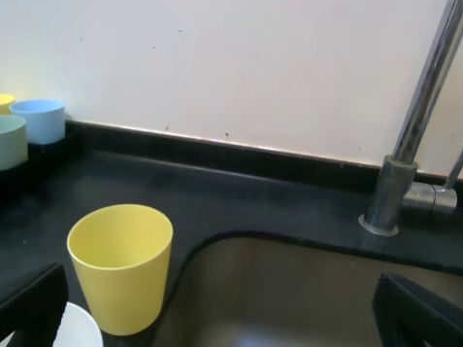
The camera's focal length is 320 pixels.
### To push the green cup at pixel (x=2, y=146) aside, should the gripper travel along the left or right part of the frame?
Left.

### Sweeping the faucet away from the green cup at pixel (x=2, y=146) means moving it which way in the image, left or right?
Right.

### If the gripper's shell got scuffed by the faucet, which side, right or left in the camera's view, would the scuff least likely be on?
Left.

